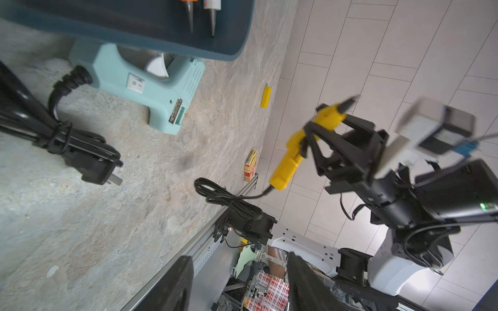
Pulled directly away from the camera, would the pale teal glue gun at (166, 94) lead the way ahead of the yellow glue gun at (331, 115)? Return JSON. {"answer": "no"}
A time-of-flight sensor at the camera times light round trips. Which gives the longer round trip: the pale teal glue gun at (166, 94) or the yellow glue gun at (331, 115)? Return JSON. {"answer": "the yellow glue gun"}
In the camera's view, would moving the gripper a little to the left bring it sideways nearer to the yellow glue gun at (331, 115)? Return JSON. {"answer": "no"}
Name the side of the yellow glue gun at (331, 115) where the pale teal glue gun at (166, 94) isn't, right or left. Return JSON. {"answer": "right"}
